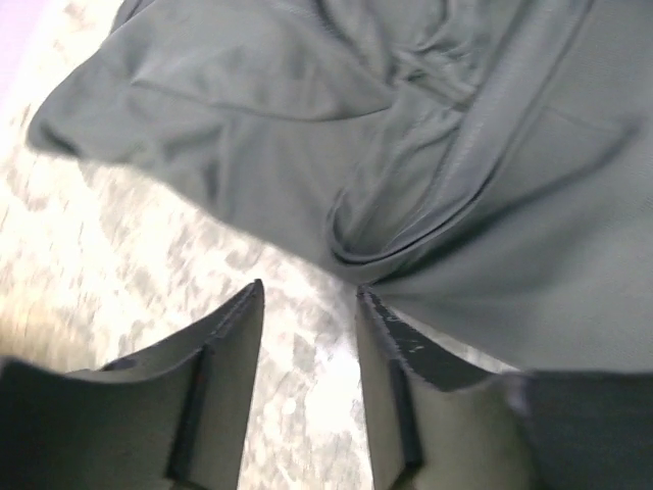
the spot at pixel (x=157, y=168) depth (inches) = 9
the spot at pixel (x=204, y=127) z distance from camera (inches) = 9
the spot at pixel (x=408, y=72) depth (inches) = 8
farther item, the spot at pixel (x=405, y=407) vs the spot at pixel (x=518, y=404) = spot at pixel (x=405, y=407)
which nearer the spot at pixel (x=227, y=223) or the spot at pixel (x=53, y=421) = spot at pixel (x=53, y=421)
